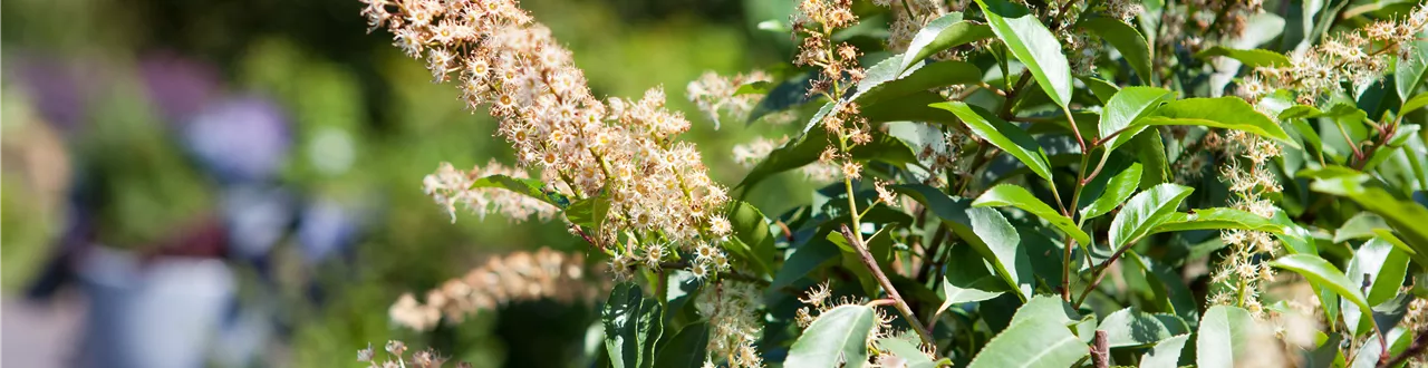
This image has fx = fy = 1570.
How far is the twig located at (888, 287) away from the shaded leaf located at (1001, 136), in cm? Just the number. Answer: 8.8
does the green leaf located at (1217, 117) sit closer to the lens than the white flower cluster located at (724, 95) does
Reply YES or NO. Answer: YES
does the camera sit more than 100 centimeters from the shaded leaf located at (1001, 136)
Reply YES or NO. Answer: NO
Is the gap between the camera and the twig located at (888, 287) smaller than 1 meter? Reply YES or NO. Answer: YES
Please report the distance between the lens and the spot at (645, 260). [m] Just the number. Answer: 0.782
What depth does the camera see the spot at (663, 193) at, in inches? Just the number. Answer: 29.7
